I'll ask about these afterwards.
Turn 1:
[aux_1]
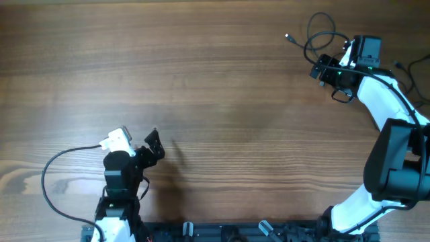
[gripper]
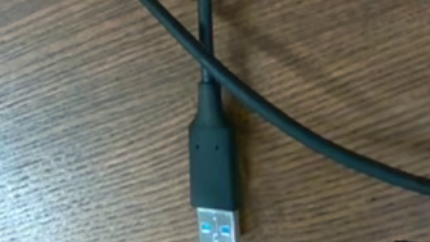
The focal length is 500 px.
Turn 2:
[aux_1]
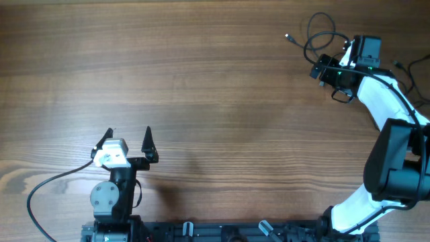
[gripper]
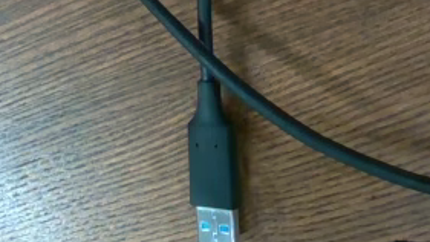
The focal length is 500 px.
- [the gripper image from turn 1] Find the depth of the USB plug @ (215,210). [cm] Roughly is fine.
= 15
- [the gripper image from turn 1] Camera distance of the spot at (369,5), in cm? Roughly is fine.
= 15
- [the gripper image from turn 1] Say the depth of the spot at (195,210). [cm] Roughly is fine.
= 16
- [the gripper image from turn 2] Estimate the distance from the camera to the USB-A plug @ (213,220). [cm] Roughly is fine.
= 15
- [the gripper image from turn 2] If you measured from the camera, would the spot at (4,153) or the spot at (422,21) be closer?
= spot at (422,21)
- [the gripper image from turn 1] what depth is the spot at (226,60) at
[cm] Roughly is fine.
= 15
